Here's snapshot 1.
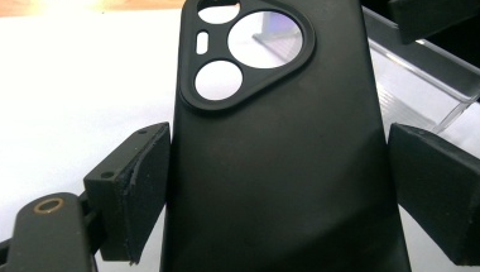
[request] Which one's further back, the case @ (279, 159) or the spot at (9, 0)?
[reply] the spot at (9, 0)
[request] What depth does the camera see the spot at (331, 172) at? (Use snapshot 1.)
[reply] around 8 centimetres
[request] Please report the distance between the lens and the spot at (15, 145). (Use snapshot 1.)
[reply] around 18 centimetres
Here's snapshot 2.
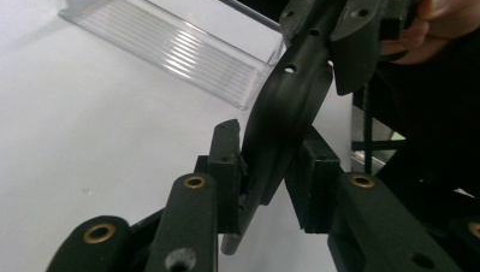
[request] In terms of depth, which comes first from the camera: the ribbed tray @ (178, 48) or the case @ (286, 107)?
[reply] the case
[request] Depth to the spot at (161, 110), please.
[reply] around 28 centimetres
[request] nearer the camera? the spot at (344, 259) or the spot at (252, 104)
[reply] the spot at (344, 259)
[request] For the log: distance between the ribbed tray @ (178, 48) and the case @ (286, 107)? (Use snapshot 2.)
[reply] around 30 centimetres
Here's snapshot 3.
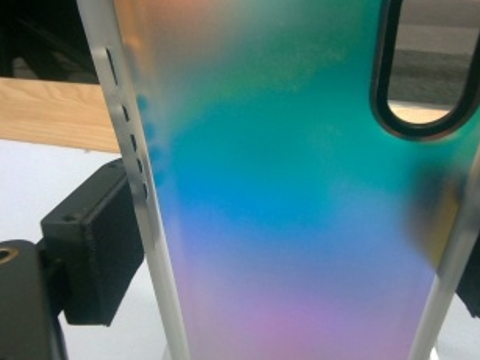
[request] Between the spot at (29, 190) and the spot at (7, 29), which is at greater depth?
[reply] the spot at (7, 29)
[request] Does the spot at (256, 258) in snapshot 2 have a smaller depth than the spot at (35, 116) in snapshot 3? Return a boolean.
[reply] true
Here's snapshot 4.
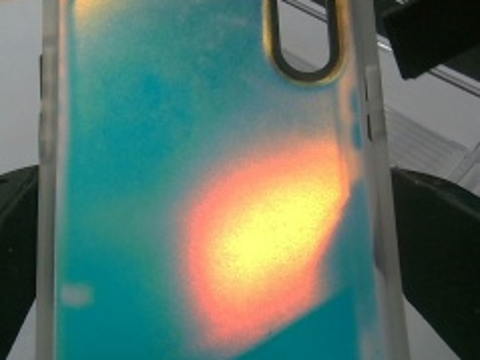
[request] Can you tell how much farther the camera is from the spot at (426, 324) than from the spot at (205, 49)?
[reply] around 12 centimetres
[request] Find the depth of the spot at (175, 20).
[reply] around 8 centimetres
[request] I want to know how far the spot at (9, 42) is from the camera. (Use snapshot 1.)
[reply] around 26 centimetres
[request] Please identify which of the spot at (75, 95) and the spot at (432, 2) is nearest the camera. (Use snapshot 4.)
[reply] the spot at (75, 95)
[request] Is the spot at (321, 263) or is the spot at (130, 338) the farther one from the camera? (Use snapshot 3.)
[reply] the spot at (130, 338)
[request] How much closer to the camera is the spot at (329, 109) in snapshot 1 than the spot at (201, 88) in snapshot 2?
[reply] 23 centimetres
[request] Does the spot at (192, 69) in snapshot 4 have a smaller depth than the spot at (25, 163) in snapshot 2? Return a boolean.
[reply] true
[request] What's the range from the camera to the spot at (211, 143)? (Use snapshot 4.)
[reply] around 8 centimetres
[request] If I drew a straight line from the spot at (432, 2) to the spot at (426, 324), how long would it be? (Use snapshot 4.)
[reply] around 14 centimetres
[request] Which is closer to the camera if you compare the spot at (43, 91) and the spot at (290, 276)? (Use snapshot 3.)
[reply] the spot at (290, 276)
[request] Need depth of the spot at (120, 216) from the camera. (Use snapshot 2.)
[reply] around 20 centimetres
